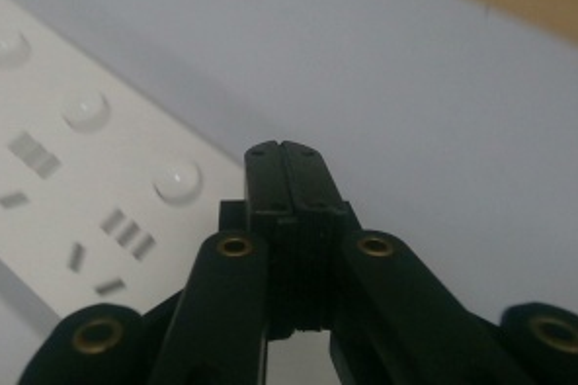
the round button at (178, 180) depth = 5 inches.
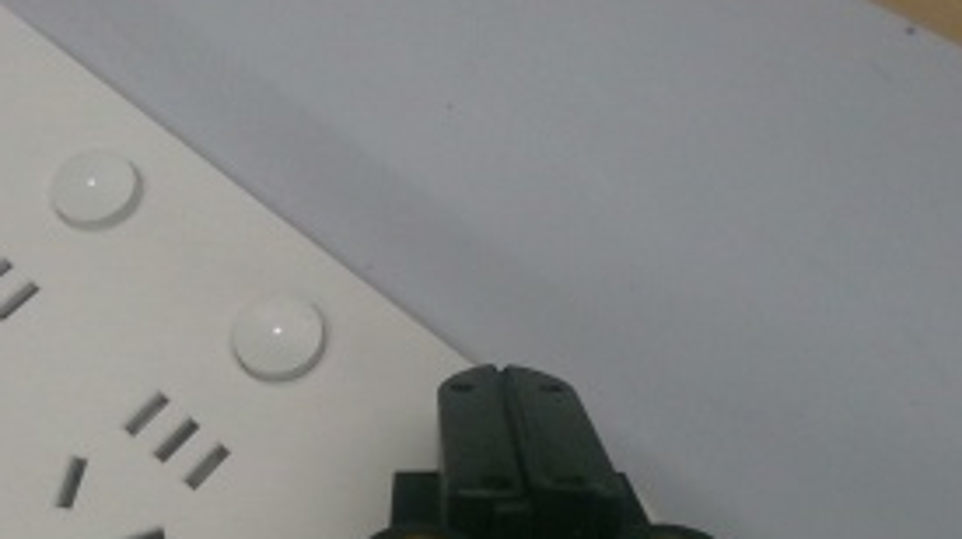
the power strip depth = 5 inches.
